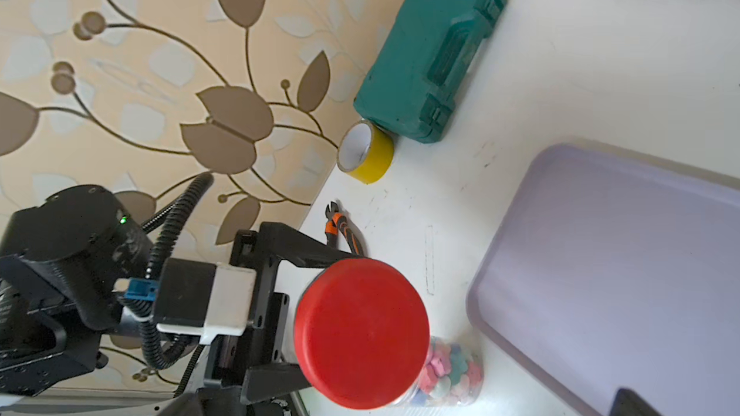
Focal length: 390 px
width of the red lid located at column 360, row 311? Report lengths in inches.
2.8 inches, roughly.
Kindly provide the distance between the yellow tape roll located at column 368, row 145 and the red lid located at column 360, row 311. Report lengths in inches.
Somewhere around 19.0 inches.
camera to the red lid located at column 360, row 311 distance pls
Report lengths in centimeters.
About 19.9 centimeters from the camera.
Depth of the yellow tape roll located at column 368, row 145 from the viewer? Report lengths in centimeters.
The camera is 66.3 centimeters from the yellow tape roll located at column 368, row 145.
